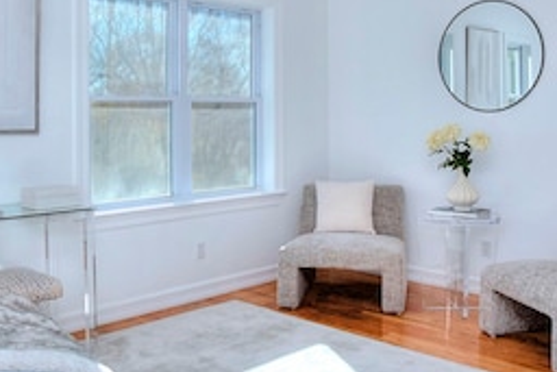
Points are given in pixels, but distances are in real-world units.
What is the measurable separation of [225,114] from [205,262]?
3.63 feet

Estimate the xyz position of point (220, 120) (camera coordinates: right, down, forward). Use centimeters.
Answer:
(-42, -48, 513)

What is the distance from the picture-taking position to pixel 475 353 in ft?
12.1

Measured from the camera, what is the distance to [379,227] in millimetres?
5023

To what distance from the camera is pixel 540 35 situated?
14.8ft

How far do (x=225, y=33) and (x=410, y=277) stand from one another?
7.63 ft

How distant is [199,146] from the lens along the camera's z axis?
197 inches

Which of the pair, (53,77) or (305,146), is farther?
(305,146)

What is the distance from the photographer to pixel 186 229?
15.6 ft

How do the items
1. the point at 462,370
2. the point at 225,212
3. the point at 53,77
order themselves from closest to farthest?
the point at 462,370 < the point at 53,77 < the point at 225,212

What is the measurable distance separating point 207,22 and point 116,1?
76 centimetres

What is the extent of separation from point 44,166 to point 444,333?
250 cm

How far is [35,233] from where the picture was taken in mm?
3981

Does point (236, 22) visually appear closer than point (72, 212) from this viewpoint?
No

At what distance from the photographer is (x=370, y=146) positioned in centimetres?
549

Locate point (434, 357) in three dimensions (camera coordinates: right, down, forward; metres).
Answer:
(0.81, 0.89, 3.59)

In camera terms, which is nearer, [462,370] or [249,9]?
[462,370]

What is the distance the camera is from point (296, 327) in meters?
4.13

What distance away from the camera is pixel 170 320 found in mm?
4283

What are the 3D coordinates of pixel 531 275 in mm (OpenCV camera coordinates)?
(1363, 479, 3692)

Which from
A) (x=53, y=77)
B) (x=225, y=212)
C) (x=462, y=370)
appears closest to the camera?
(x=462, y=370)

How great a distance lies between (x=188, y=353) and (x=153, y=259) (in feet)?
3.37

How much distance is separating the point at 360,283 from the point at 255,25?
214 cm
